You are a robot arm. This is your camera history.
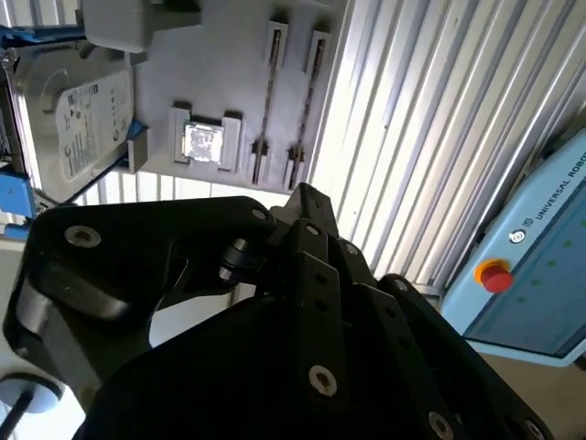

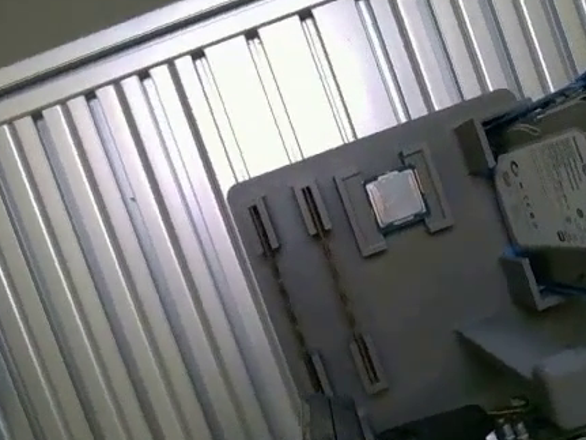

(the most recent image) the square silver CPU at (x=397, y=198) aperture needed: 32mm.
